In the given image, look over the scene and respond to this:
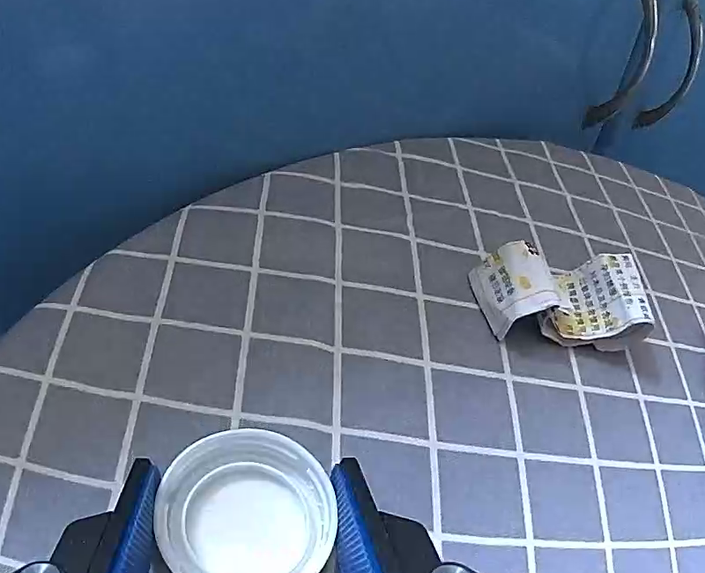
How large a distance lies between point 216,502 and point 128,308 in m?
0.07

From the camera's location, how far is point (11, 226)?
165 millimetres

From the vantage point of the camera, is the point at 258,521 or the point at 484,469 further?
the point at 484,469

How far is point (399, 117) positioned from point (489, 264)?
86mm

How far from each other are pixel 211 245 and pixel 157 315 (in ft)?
0.11

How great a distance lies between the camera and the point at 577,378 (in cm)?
17.0

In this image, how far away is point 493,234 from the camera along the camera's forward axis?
0.21 m

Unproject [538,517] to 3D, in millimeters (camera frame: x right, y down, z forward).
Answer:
(54, 61, 135)

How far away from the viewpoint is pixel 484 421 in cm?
15.2

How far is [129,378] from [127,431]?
17 millimetres

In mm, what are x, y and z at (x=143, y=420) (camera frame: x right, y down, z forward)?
(-54, 35, 131)

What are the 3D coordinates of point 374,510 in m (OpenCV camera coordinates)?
(0.005, 0.042, 0.097)

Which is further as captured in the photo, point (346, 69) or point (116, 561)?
point (346, 69)

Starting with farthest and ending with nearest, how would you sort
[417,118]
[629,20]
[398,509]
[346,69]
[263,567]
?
[629,20] → [417,118] → [346,69] → [398,509] → [263,567]

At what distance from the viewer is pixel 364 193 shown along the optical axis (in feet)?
0.69

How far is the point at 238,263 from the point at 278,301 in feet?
0.07

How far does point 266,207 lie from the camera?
0.19 metres

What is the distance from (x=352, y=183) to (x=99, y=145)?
3.79 inches

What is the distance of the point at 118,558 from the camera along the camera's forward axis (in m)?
0.08

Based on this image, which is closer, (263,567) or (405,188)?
(263,567)

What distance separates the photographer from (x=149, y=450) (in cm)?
12.6

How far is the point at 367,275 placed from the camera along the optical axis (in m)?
0.18

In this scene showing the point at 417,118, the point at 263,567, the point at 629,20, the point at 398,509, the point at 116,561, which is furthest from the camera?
the point at 629,20
